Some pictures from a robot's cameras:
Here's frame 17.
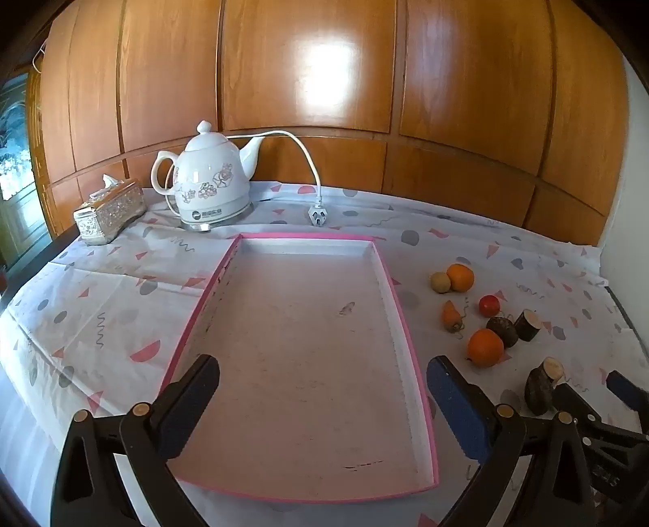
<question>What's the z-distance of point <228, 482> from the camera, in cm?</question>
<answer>Approximately 11.7 cm.</answer>
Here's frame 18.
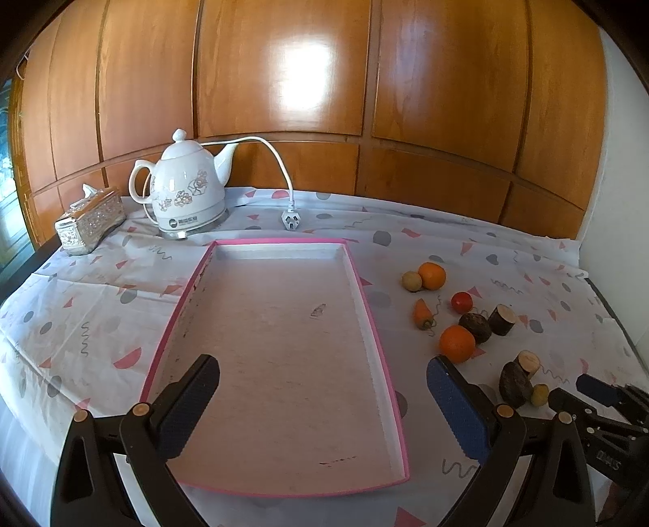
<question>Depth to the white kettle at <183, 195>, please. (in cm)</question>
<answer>Looks like 35.4 cm.</answer>
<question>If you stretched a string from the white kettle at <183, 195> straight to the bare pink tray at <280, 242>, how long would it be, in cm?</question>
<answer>Estimated: 19.9 cm.</answer>
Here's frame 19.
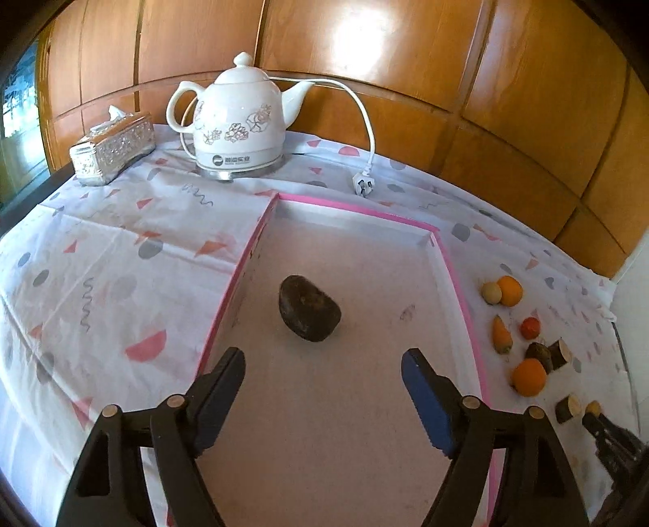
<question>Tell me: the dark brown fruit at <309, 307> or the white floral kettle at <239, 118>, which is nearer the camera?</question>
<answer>the dark brown fruit</answer>
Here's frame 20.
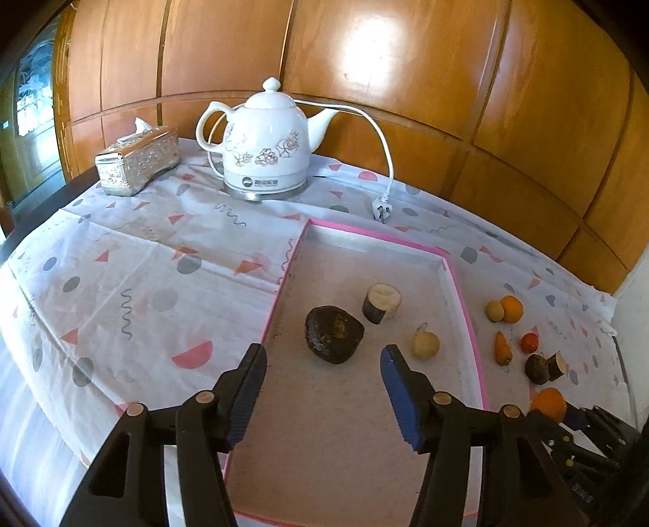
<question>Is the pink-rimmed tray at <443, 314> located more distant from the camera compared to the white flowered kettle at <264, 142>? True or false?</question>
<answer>False</answer>
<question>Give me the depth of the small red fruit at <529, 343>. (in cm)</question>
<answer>It's 23.6 cm away.</answer>
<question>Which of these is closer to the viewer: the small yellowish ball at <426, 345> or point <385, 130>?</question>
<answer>The small yellowish ball at <426, 345> sits closer.</answer>
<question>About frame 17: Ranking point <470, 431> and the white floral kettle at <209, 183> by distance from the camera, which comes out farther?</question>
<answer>The white floral kettle at <209, 183> is farther.</answer>
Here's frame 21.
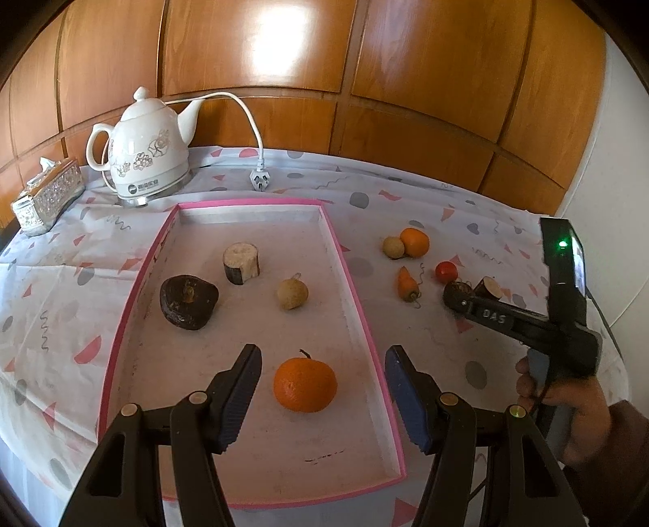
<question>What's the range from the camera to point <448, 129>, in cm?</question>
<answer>Approximately 40.9 cm.</answer>
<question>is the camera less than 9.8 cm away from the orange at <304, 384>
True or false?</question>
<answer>False</answer>
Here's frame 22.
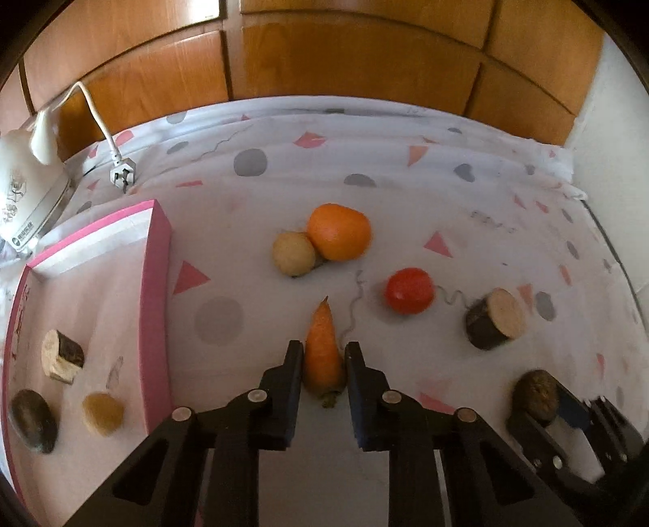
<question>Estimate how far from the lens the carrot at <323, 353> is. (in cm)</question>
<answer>That's 11.2 cm.</answer>
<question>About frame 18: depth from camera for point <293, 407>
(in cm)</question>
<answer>I'd say 17.6 cm.</answer>
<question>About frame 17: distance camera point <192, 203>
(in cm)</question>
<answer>About 37.1 cm from the camera.</answer>
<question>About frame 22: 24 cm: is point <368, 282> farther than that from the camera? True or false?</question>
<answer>False</answer>
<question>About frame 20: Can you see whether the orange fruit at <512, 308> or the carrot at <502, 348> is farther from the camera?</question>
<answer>I'd go with the orange fruit.</answer>
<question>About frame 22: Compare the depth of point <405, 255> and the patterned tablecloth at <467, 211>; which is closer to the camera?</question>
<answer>Point <405, 255> is closest.</answer>
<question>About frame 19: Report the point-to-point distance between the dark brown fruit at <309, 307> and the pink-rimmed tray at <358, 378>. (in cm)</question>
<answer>They're about 6.1 cm apart.</answer>
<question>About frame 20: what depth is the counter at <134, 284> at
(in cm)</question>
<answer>Close to 21.8 cm.</answer>
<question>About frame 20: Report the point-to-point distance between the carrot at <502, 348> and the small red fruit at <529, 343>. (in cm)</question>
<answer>6.6 cm or so.</answer>
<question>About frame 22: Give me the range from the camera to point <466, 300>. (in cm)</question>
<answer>15.3 cm from the camera.</answer>
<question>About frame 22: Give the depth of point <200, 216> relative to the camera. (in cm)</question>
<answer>That's 17.1 cm.</answer>
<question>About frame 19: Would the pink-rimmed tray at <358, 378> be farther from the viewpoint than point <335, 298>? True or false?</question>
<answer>False</answer>
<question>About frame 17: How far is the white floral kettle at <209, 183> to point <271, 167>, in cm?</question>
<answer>About 18.3 cm.</answer>
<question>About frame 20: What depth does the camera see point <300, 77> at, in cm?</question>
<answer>Its depth is about 36.3 cm.</answer>
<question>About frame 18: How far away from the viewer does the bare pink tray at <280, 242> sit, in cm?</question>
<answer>Close to 33.4 cm.</answer>
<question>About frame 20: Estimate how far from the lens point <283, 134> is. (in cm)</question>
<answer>Maybe 30.8 cm.</answer>
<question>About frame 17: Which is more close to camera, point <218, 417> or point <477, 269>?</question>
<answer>Going with point <218, 417>.</answer>
